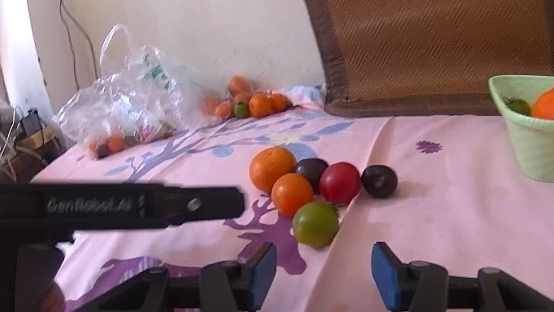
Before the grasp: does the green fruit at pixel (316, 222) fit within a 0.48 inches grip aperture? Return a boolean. False
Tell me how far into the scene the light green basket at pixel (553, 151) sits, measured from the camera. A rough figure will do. The depth is 7 inches.
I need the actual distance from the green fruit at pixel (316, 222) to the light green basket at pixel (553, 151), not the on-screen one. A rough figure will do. approx 7 inches
